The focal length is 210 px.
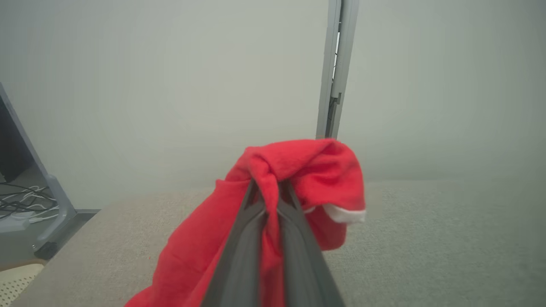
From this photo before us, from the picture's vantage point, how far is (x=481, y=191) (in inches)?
16.80

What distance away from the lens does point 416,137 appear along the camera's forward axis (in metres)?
0.69

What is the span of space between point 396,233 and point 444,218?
104 millimetres

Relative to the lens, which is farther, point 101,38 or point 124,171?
point 124,171

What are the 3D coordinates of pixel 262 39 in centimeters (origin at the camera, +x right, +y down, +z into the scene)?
(-3.0, -32.7, 53.8)

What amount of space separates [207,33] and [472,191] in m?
0.72

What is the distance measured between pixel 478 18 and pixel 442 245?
64.0cm

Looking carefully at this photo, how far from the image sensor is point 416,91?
24.28 inches

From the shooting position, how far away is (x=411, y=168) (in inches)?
29.42

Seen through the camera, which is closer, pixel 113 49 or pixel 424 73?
pixel 113 49

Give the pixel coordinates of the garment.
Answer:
[298,166]

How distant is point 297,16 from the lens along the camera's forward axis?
516 mm

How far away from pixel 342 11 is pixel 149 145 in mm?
689

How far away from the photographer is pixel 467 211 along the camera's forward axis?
0.36 meters

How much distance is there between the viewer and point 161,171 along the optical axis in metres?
0.72

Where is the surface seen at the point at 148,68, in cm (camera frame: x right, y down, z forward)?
(-34.4, -26.1, 55.8)

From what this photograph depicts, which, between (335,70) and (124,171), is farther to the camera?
(124,171)

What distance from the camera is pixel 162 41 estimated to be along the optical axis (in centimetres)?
52.8
